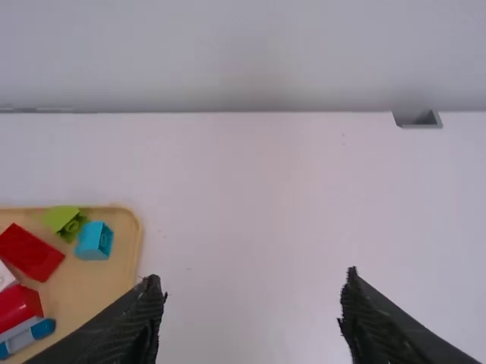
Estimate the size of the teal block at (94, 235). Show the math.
Actual size ≈ 4.1 cm
Edges: (91, 259), (97, 221)
Size in the image = √((97 − 91)² + (259 − 221)²) = 38 px
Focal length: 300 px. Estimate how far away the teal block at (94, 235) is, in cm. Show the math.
Distance = focal length × actual size ÷ size in the image = 300 × 4.1 ÷ 38 = 32.4 cm
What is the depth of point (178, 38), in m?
0.350
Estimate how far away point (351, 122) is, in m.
0.418
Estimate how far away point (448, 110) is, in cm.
45.7
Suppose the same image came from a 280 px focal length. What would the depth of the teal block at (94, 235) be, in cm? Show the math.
Distance = focal length × actual size ÷ size in the image = 280 × 4.1 ÷ 38 = 30.2 cm
